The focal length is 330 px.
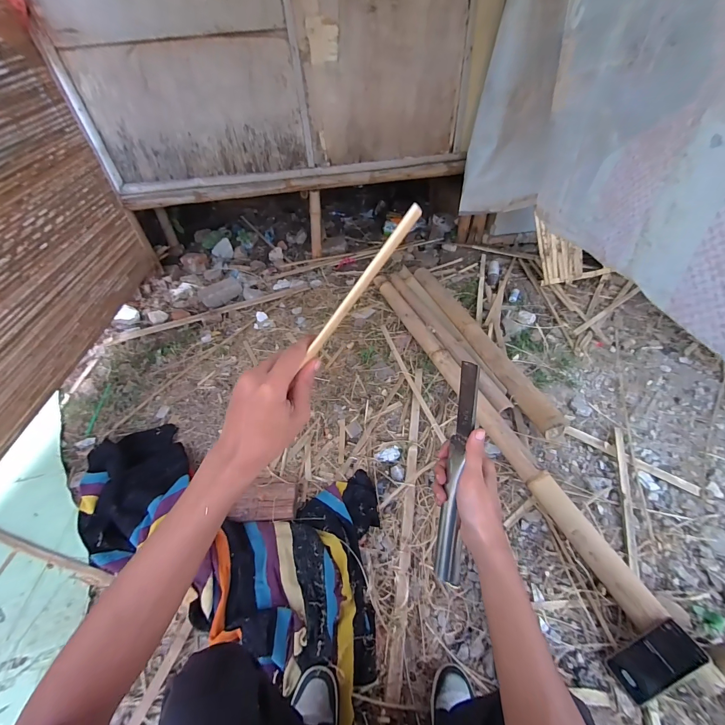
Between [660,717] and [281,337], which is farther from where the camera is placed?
[281,337]

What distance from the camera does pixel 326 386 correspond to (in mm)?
1270

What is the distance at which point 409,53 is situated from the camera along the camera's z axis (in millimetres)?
1399

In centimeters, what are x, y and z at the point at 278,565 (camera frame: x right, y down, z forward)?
(-20.3, 48.8, 78.4)

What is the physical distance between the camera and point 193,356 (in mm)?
1407

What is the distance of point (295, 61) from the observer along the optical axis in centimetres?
133.6

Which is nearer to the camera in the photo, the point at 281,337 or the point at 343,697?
the point at 343,697

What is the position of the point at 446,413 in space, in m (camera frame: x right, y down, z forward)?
(0.300, 0.185, 1.174)

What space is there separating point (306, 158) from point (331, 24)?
475 mm

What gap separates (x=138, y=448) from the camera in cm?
103.9

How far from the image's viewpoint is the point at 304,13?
4.104 ft

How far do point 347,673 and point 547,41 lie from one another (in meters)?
2.079

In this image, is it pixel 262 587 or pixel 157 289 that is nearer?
pixel 262 587

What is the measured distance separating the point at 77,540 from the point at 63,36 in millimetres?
1721

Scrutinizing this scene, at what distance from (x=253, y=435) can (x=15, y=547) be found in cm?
114.1

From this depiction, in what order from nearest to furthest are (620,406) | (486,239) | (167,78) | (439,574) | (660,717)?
(439,574) → (660,717) → (620,406) → (167,78) → (486,239)

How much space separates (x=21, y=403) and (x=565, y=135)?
214.8 centimetres

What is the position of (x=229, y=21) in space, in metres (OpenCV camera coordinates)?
(-0.506, -1.295, 1.240)

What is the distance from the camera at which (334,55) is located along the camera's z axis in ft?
4.410

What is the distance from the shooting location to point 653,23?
0.857 m

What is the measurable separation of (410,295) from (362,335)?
0.344 meters

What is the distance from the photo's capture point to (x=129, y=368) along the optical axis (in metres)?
1.364

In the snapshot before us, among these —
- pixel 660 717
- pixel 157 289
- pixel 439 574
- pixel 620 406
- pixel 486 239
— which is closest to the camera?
pixel 439 574
